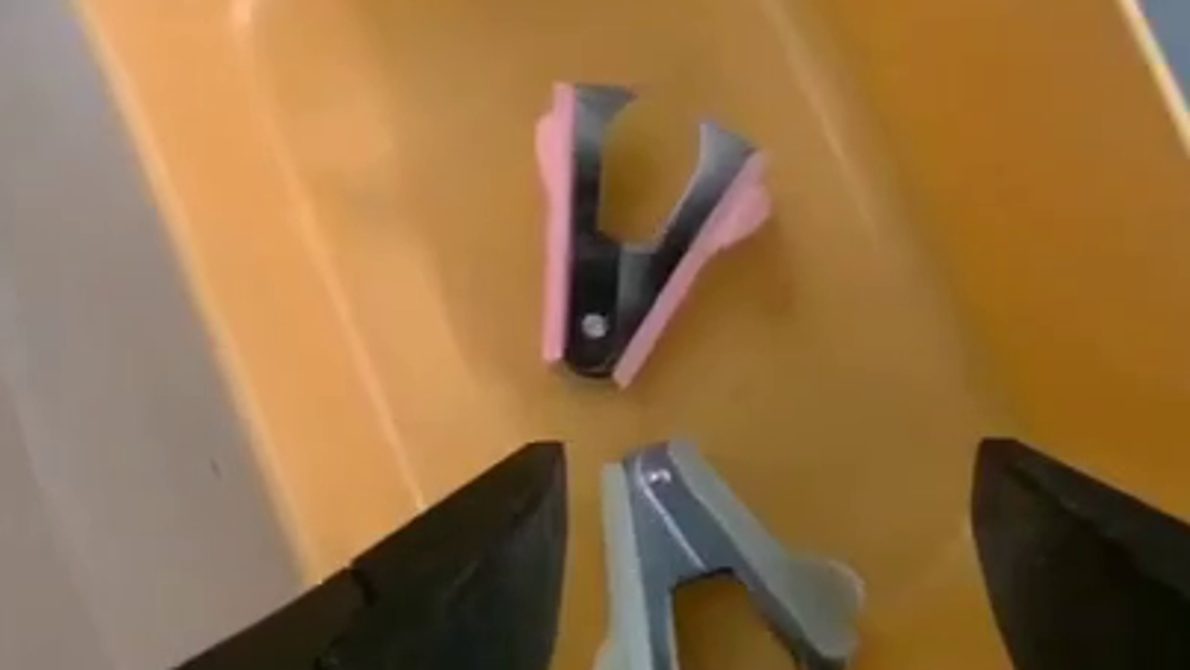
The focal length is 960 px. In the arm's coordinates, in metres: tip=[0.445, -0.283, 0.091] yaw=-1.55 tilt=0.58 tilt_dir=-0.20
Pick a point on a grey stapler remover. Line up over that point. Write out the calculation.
Grey stapler remover: pixel (662, 538)
Going straight down, the gripper lands at: (701, 488)
Error right in the picture ~ -0.007 m
Error up in the picture ~ -0.009 m
Picture right, in the arm's axes = (cos(yaw), sin(yaw)) = (cos(-1.55), sin(-1.55)) = (0.021, -1.000)
Picture up, in the arm's axes = (-sin(yaw), cos(yaw)) = (1.000, 0.021)
Move = error right * picture right + error up * picture up = -0.007 * (0.021, -1.000) + (-0.009) * (1.000, 0.021) = (-0.009, 0.007) m
New position = tip + move = (0.445, -0.283) + (-0.009, 0.007) = (0.436, -0.276) m
Length of the move = sqrt((-0.009)**2 + 0.007**2) = 0.011 m
Lined up before moving (within 0.02 m)? 0.011 < 0.02, so yes
